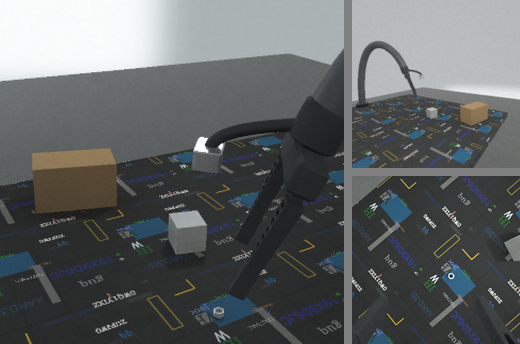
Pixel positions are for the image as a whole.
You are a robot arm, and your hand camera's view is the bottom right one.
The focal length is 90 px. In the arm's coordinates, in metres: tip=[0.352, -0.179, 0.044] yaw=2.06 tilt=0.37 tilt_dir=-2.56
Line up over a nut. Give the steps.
Nut: at (451, 278)
Going straight down, the gripper lands at: (438, 283)
Offset right in the image ~ 0.029 m
Offset up in the image ~ 0.014 m
Image right, in the arm's axes = (cos(yaw), sin(yaw)) = (cos(2.06), sin(2.06)) = (-0.470, 0.883)
Image up, in the arm's axes = (-sin(yaw), cos(yaw)) = (-0.883, -0.470)
Move = offset right * image right + offset up * image up = 0.029 * (-0.470, 0.883) + 0.014 * (-0.883, -0.470) = (-0.026, 0.019) m
Goal = tip + move = (0.352, -0.179) + (-0.026, 0.019) = (0.326, -0.160) m
Length of the move = sqrt((-0.026)**2 + 0.019**2) = 0.032 m
Lined up before the move (within 0.02 m)? 0.032 >= 0.02, so no
